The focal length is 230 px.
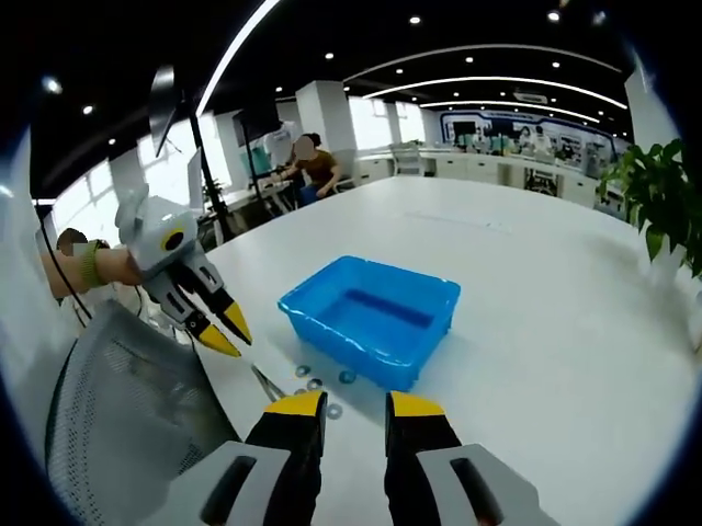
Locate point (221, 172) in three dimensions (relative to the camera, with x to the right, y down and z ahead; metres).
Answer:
(-2.530, -2.058, 3.510)

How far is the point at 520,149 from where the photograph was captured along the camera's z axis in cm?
357.5

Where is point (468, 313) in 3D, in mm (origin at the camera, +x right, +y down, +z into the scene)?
(140, 40, 256)

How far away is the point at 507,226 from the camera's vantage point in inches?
17.76

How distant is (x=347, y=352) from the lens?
199 mm

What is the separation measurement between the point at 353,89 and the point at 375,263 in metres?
5.495

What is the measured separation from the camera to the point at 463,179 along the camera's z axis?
2.282 meters

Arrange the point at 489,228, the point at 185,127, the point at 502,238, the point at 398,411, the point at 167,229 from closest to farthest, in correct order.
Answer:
the point at 398,411 < the point at 167,229 < the point at 502,238 < the point at 489,228 < the point at 185,127

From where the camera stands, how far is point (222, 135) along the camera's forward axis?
321.3cm

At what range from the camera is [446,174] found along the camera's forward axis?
2.401m

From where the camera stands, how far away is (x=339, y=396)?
0.197 metres

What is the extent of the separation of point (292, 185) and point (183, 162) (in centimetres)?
270.8

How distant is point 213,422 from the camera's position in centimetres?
19.0

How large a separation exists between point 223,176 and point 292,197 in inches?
99.02

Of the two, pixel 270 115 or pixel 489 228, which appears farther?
pixel 270 115

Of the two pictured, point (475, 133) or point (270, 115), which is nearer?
point (270, 115)

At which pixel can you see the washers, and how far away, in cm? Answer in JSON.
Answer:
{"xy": [316, 382], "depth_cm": 21.3}

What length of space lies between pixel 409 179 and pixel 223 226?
3.018 ft
